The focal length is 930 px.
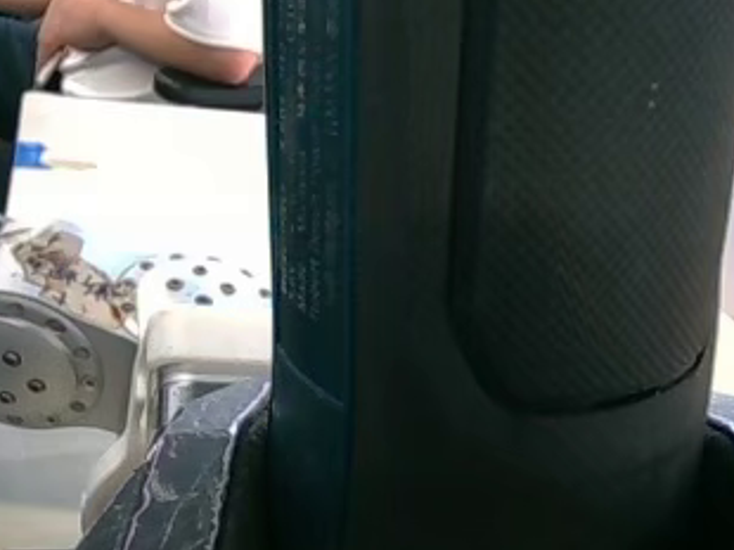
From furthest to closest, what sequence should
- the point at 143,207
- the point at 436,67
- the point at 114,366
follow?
the point at 143,207, the point at 114,366, the point at 436,67

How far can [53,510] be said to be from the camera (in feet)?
1.022

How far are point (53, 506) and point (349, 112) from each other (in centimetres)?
28.8

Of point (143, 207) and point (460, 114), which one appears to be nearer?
point (460, 114)

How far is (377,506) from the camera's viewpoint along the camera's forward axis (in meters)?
0.067

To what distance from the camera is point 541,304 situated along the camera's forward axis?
2.35 inches

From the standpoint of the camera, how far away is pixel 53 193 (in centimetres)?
55.7

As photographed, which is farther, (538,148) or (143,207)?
(143,207)

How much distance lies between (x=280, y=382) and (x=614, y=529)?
0.089ft

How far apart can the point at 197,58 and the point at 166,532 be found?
1140mm

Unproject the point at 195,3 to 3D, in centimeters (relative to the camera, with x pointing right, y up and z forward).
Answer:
(-20.3, 32.3, 112.7)

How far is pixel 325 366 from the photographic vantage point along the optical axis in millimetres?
66

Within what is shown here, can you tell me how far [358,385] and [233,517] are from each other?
1.4cm

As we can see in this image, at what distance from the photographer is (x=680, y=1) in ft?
0.185

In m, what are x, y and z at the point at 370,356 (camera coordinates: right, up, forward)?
(0.000, -0.006, 0.063)

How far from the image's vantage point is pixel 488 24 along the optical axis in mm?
55

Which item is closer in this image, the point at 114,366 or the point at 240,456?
the point at 240,456

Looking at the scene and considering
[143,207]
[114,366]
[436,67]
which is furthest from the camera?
[143,207]

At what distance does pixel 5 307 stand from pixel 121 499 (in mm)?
227

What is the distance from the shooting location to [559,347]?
0.199ft

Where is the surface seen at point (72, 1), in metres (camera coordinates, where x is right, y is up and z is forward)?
(-0.406, 0.377, 1.310)

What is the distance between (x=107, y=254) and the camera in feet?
0.984
